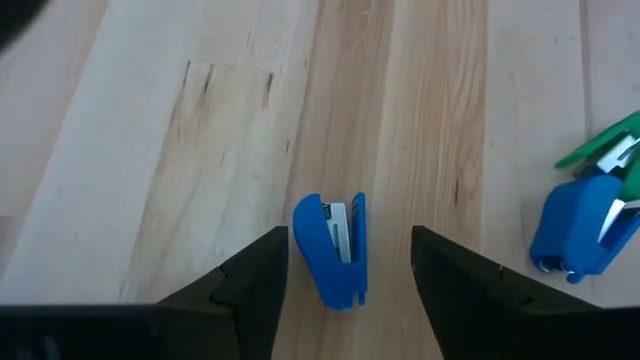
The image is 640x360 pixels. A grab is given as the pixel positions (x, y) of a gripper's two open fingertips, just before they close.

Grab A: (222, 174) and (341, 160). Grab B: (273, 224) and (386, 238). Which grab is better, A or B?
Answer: B

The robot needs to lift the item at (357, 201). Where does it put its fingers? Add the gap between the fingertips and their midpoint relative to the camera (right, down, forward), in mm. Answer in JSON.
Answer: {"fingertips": [[265, 250], [392, 248]], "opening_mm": 46, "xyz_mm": [3, 24, 119]}

